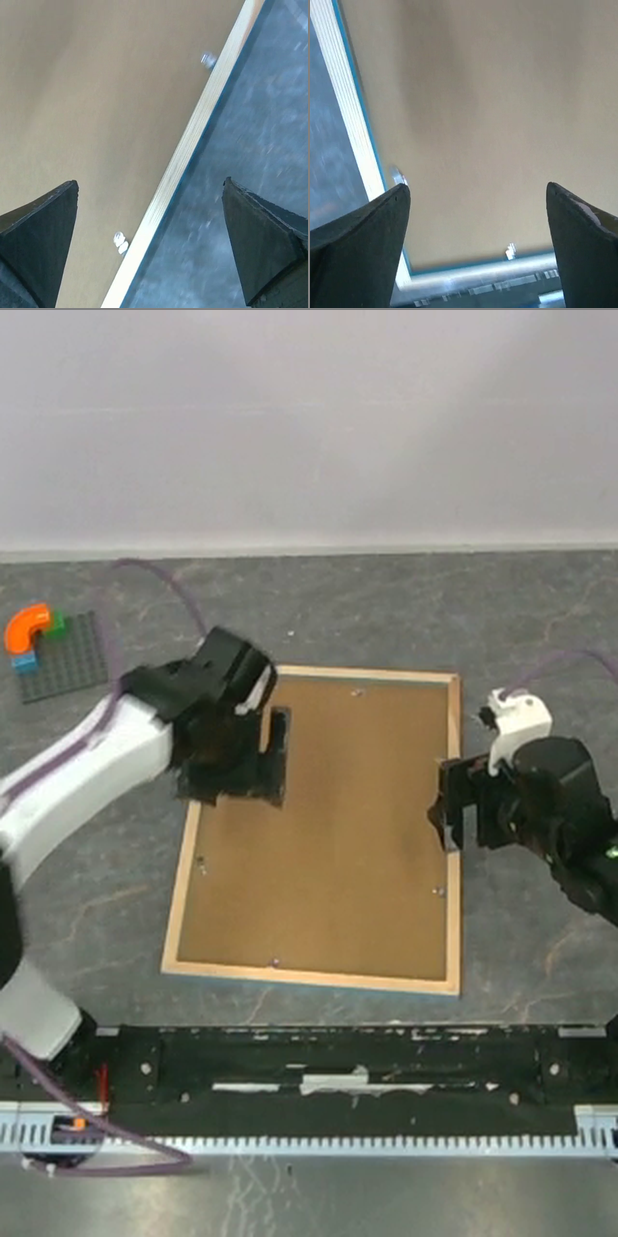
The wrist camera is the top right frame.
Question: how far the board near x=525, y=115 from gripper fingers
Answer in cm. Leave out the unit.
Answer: 10.8

